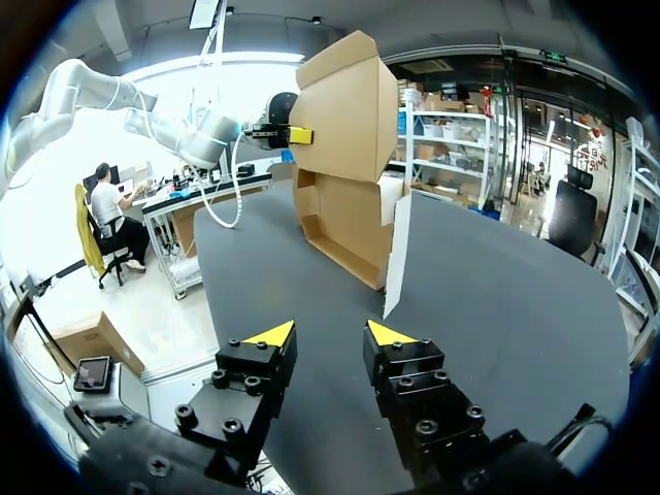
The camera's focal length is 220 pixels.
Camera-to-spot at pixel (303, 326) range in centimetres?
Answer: 22.2 cm
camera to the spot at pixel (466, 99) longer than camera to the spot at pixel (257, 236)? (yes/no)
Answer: Yes
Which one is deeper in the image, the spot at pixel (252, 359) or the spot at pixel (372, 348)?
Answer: The spot at pixel (372, 348)
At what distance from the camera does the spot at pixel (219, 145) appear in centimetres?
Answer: 44.6 cm
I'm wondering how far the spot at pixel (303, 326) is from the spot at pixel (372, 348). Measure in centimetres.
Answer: 14.5 cm
